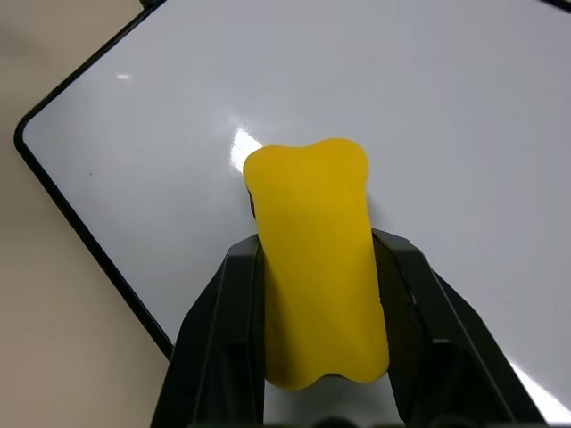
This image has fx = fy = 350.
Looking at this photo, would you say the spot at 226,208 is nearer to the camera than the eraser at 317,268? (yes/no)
No
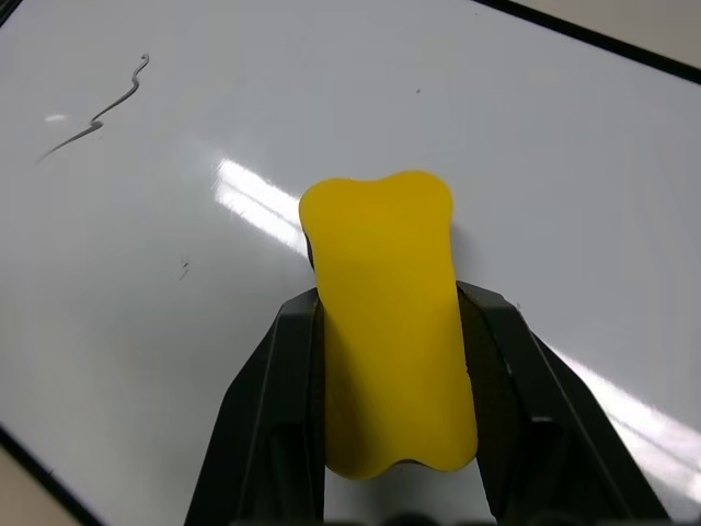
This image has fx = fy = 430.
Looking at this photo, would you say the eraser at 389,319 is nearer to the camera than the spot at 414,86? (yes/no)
Yes
